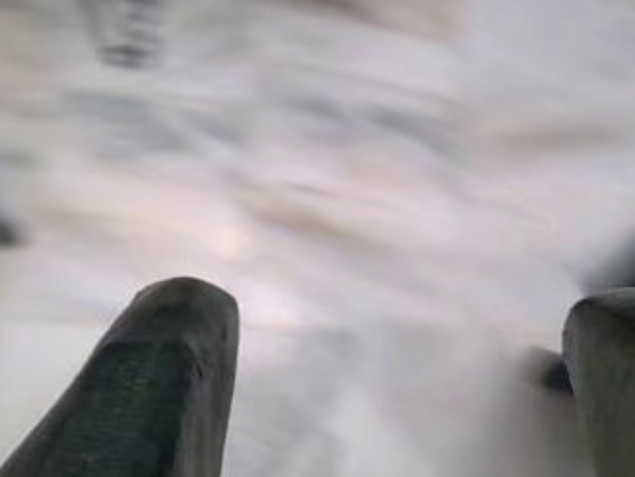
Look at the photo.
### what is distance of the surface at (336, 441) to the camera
Estimated at 0.816m.

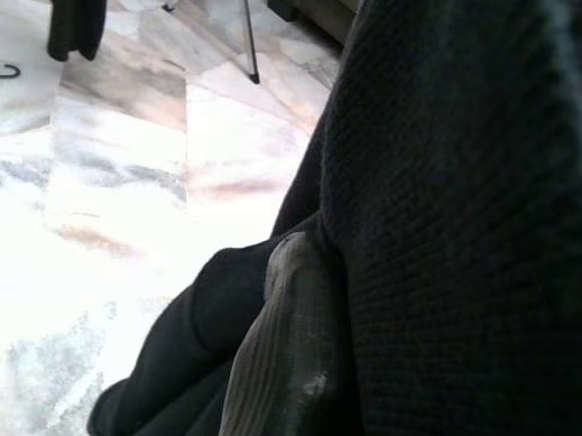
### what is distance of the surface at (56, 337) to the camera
Estimated at 0.776m.

